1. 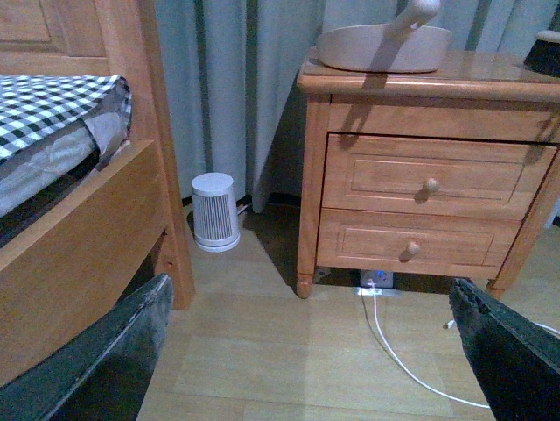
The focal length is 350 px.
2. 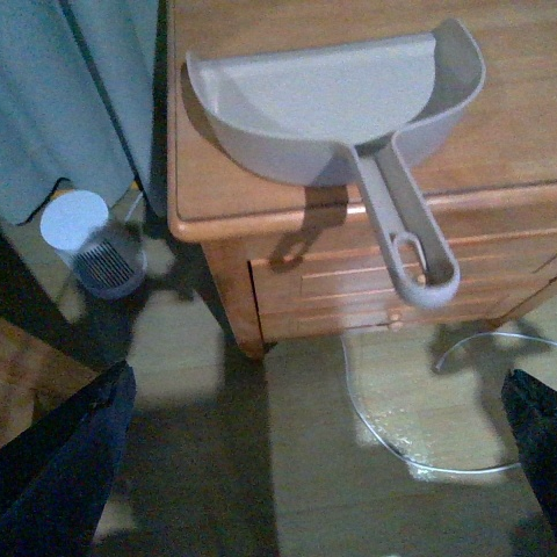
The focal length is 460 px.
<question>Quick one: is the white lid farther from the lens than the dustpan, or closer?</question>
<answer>Farther.</answer>
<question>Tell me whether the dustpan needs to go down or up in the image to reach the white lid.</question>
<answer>Down.</answer>
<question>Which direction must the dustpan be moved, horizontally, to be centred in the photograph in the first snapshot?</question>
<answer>Left.</answer>
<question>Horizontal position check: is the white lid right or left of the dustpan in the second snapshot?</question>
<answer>Left.</answer>
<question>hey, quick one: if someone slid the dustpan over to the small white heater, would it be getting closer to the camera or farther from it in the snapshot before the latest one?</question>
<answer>Farther.</answer>
